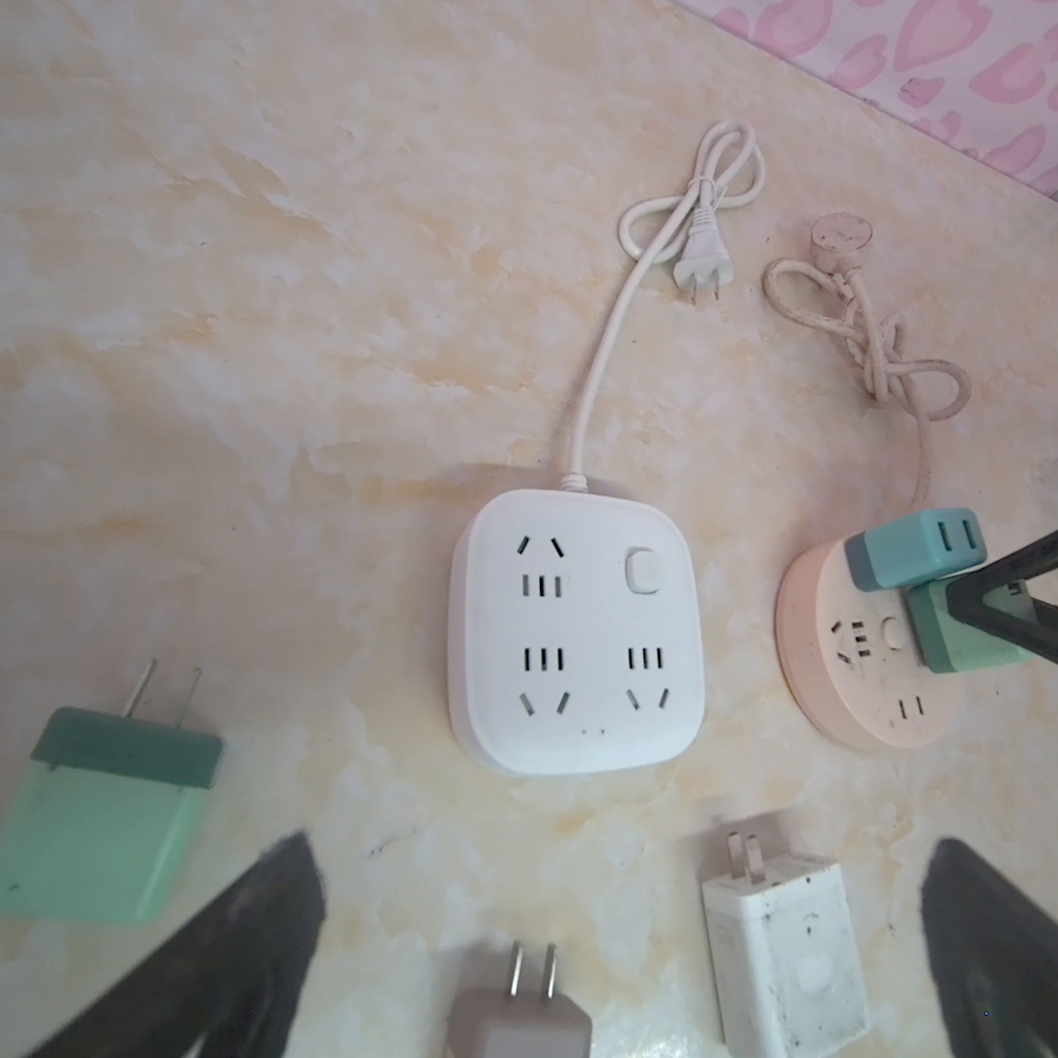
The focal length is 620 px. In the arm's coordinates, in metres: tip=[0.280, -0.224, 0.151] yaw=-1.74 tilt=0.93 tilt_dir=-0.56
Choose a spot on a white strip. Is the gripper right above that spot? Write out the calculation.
White strip: at (575, 630)
Where the gripper would land: (415, 826)
Offset right in the picture ≈ 0.045 m
Offset up in the picture ≈ 0.062 m
Picture right, in the arm's axes = (cos(yaw), sin(yaw)) = (cos(-1.74), sin(-1.74)) = (-0.168, -0.986)
Picture up, in the arm's axes = (-sin(yaw), cos(yaw)) = (0.986, -0.168)
Move = offset right × picture right + offset up × picture up = 0.045 × (-0.168, -0.986) + 0.062 × (0.986, -0.168) = (0.054, -0.055) m
Target = tip + move = (0.280, -0.224) + (0.054, -0.055) = (0.334, -0.279) m
Length of the move = √(0.054² + (-0.055)²) = 0.077 m
Lined up (within 0.02 m)? 0.077 ≥ 0.02, so no
